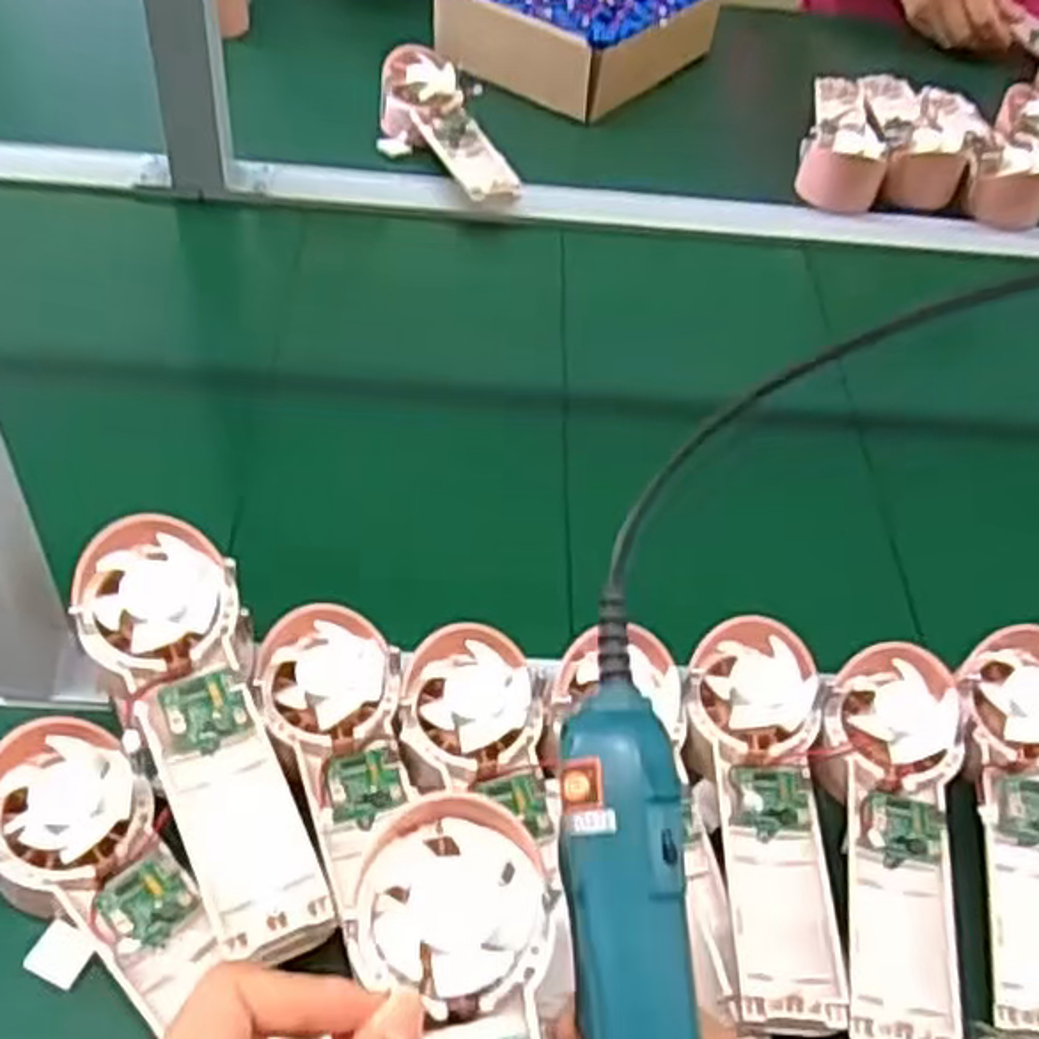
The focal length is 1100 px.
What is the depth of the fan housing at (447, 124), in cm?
85.7
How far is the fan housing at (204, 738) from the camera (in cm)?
44.5
